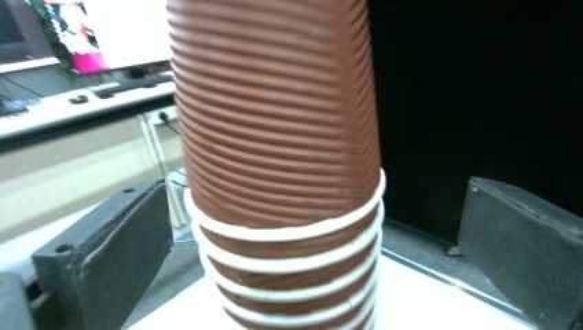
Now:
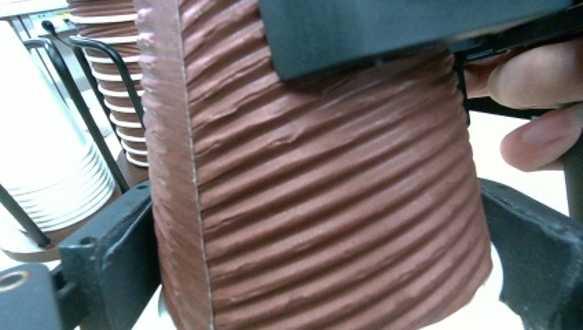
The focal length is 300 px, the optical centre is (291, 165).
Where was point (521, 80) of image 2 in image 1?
out of view
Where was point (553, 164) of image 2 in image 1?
out of view
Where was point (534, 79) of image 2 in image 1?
out of view
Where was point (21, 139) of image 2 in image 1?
out of view
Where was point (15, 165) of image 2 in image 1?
out of view
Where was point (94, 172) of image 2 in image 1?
out of view
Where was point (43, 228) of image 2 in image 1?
out of view
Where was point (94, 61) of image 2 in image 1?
out of view
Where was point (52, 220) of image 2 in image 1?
out of view
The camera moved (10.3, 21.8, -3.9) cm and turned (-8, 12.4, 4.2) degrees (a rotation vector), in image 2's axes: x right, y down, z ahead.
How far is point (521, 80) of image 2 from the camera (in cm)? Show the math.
Same point in image 1: out of view, so can't triangulate
Depth by eye: about 8.6 cm
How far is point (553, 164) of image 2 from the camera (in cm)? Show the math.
Same point in image 1: out of view, so can't triangulate
Depth by eye: about 8.8 cm
